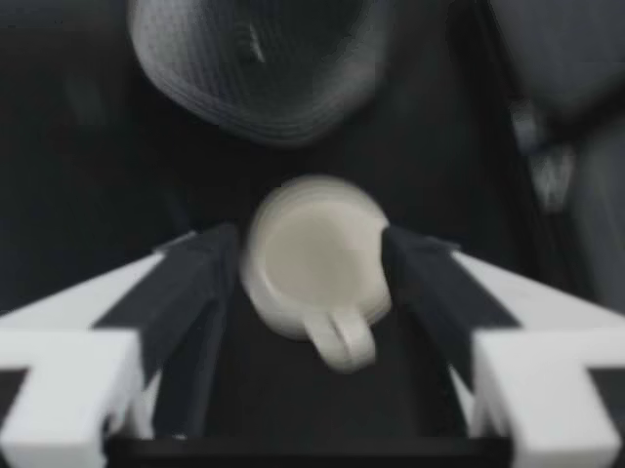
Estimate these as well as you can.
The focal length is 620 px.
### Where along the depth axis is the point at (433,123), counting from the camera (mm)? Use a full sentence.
The range from the camera to the point at (433,123) is 479 millimetres.

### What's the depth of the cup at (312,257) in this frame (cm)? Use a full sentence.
The cup at (312,257) appears at a camera distance of 41.7 centimetres.

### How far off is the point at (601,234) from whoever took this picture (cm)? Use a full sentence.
The point at (601,234) appears at a camera distance of 49.1 centimetres.

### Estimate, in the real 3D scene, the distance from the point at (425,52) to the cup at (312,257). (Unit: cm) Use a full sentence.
distance from the point at (425,52) to the cup at (312,257) is roughly 20.3 centimetres

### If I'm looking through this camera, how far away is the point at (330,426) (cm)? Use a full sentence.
The camera is separated from the point at (330,426) by 39.5 centimetres.

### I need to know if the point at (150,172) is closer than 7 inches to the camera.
no

